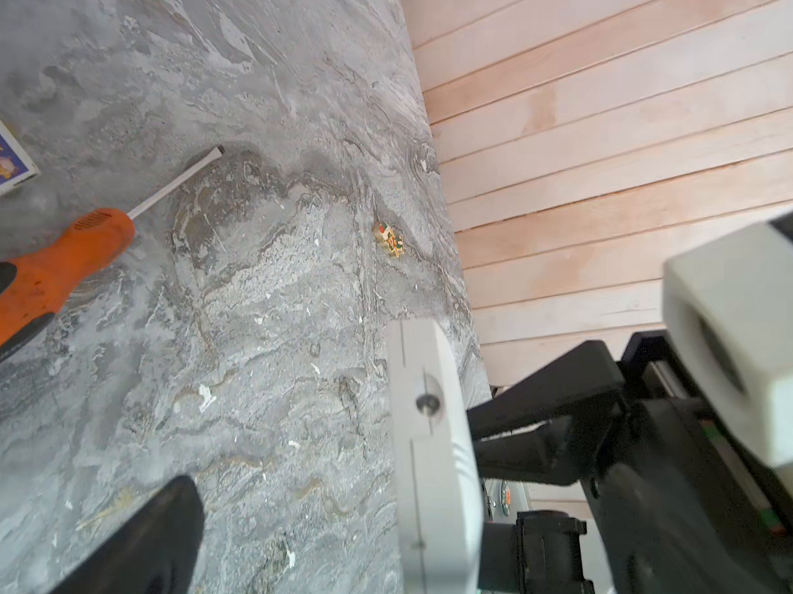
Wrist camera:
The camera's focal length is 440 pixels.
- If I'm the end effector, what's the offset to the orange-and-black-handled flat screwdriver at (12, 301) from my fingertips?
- left by 13.7 cm; up by 0.1 cm; forward by 7.2 cm
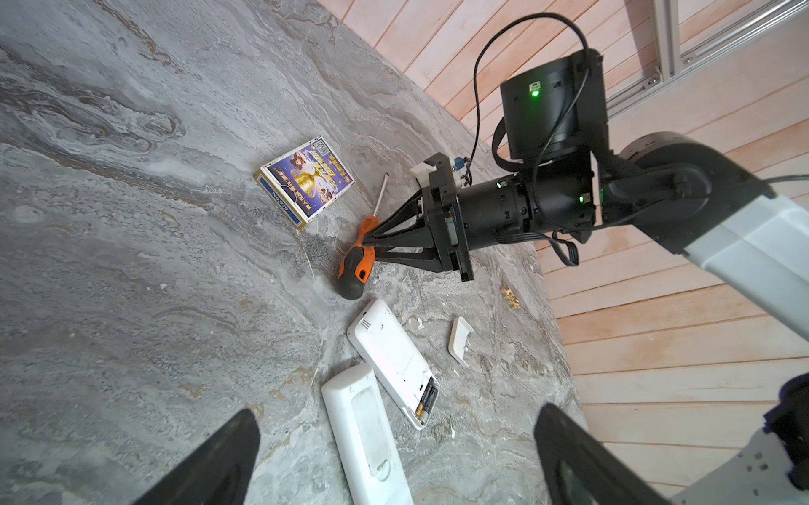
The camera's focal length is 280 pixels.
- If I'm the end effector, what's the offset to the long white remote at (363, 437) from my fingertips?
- left by 2.4 cm; down by 13.4 cm; forward by 8.4 cm
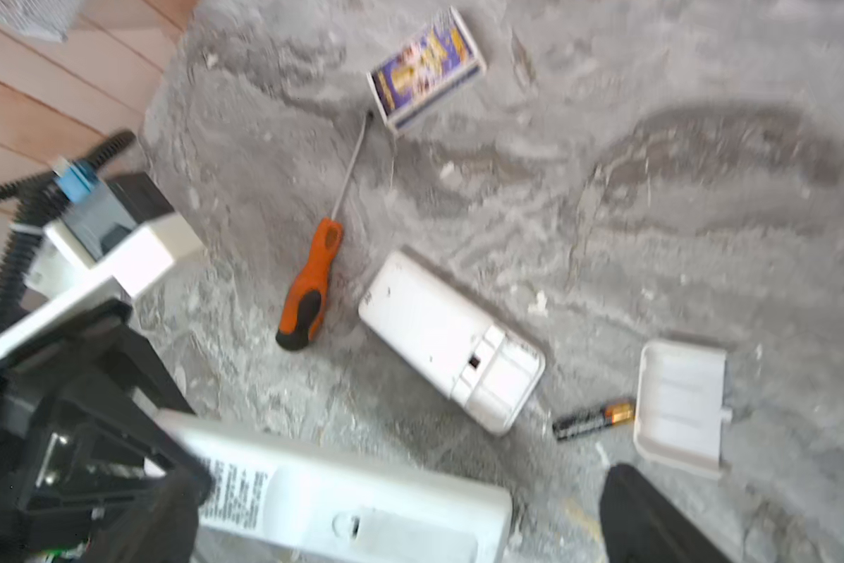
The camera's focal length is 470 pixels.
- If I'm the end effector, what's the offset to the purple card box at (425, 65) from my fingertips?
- right by 3.0 cm; up by 2.5 cm; forward by 32.9 cm
